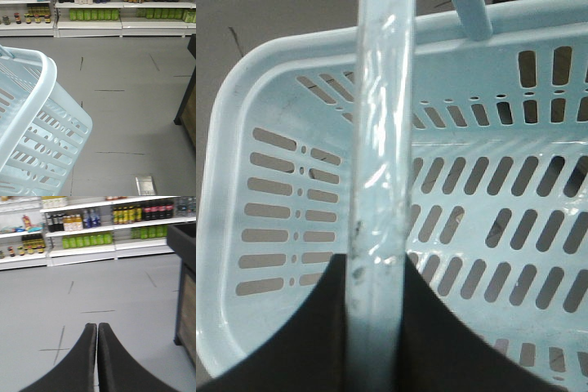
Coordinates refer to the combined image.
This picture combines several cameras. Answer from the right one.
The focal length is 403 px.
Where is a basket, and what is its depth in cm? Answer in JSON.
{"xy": [272, 205], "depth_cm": 29.6}
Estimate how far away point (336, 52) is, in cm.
24.1
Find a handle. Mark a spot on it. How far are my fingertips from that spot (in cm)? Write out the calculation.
Where the fingertips would meet: at (368, 279), depth ≈ 12.0 cm
Handle: at (380, 148), depth ≈ 9.2 cm
Ahead = object depth - fingertip depth = 9.2 - 12.0 = -2.8 cm
Right of the fingertips ≈ 0.3 cm
Down from the fingertips ≈ -3.7 cm
Distance = √(ahead² + right² + down²) = √((-2.8)² + 0.3² + (-3.7)²) = 4.6 cm
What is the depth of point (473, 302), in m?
0.311
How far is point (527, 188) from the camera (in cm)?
31.3
